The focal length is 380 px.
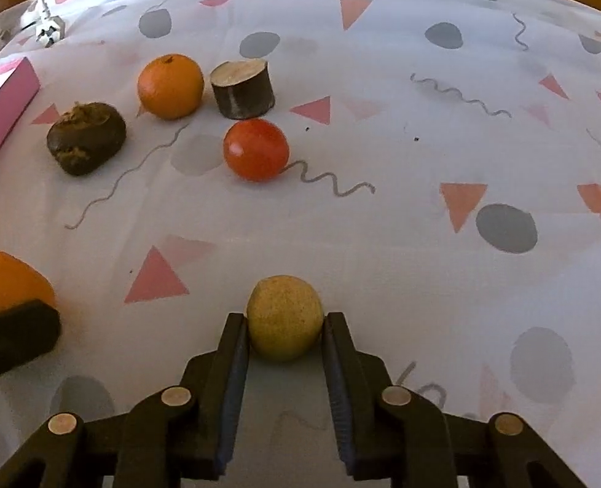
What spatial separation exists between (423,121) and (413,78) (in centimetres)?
4.4

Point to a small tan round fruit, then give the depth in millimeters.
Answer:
(284, 316), 111 millimeters

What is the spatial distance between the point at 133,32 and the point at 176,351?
0.27 meters

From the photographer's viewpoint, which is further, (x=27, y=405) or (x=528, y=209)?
(x=528, y=209)

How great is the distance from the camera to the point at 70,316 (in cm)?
13.0

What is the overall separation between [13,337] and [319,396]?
0.328ft

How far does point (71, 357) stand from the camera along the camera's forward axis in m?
0.12

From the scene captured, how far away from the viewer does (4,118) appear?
19.5cm

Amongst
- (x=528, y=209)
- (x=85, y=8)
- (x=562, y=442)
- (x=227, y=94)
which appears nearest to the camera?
(x=562, y=442)

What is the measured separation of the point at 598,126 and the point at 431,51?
134 mm

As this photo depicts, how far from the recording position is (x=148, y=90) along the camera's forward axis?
0.18 meters

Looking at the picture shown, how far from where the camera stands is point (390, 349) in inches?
4.86

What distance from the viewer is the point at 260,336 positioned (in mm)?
112

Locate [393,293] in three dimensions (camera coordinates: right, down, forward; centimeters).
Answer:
(3.4, 1.8, 13.6)

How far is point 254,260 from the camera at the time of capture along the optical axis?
0.15 metres

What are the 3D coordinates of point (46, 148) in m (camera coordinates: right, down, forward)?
(-0.157, -0.057, 0.191)

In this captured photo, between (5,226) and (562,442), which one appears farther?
(5,226)

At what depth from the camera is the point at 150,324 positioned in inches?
5.12
